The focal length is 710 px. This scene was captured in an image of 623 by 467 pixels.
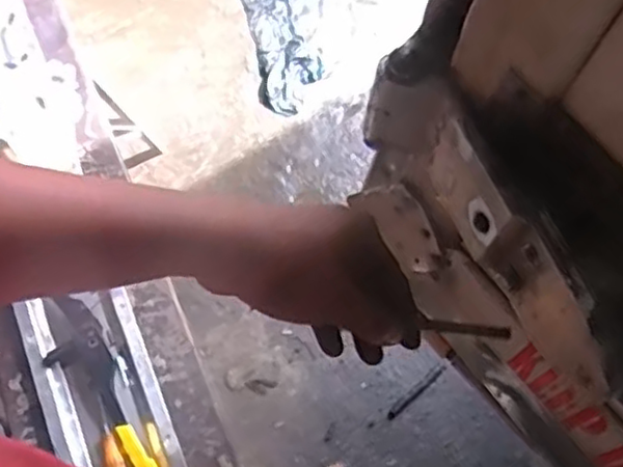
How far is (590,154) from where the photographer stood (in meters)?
0.43

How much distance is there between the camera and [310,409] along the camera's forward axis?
146.8 centimetres

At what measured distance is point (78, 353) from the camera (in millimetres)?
963

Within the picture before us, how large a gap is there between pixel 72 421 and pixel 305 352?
64.1 cm

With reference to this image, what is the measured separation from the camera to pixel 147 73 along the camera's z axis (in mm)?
1764

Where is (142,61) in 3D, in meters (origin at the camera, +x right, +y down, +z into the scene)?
(-0.426, -0.434, 1.777)

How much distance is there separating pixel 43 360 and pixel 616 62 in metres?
0.81

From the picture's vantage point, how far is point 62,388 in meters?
0.96

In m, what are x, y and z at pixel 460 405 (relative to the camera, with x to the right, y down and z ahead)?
(0.309, 0.357, 1.496)

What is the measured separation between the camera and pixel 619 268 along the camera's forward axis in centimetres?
45.8

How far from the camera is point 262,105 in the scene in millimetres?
1794

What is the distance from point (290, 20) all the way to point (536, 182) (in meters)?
1.56

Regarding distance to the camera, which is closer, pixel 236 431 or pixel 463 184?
pixel 463 184

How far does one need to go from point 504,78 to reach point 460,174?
0.08 metres

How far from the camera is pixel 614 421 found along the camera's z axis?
553mm

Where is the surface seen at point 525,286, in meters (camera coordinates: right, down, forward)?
(0.140, 0.035, 0.474)

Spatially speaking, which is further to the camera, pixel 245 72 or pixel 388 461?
pixel 245 72

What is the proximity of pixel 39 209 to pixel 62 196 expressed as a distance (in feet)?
0.04

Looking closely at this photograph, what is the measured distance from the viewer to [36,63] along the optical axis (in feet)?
3.85

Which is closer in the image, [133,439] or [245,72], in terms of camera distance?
[133,439]

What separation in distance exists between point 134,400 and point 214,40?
3.784 feet

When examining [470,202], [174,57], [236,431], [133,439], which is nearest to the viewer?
[470,202]

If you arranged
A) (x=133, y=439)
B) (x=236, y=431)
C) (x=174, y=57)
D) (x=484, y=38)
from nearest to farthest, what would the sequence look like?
1. (x=484, y=38)
2. (x=133, y=439)
3. (x=236, y=431)
4. (x=174, y=57)
